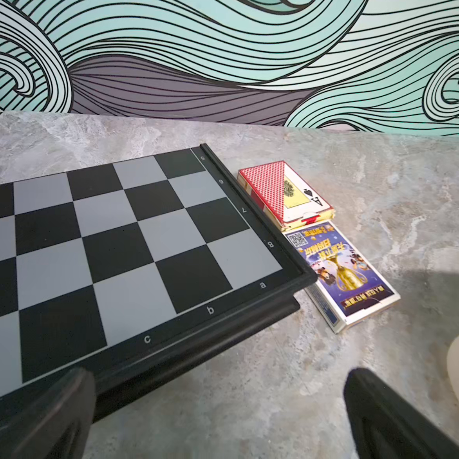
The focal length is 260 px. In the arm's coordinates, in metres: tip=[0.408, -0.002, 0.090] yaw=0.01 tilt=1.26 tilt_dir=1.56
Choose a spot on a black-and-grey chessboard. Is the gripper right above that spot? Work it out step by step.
Black-and-grey chessboard: pixel (51, 253)
Spot straight below the gripper: (209, 429)
Error right in the picture ≈ -0.111 m
Error up in the picture ≈ 0.084 m
Picture right, in the arm's axes = (cos(yaw), sin(yaw)) = (cos(0.01), sin(0.01)) = (1.000, 0.010)
Picture up, in the arm's axes = (-sin(yaw), cos(yaw)) = (-0.010, 1.000)
Move = error right × picture right + error up × picture up = -0.111 × (1.000, 0.010) + 0.084 × (-0.010, 1.000) = (-0.112, 0.083) m
Goal = tip + move = (0.408, -0.002) + (-0.112, 0.083) = (0.296, 0.081) m
Distance to move = √((-0.112)² + 0.083²) = 0.139 m
Lined up (within 0.02 m)? 0.139 ≥ 0.02, so no
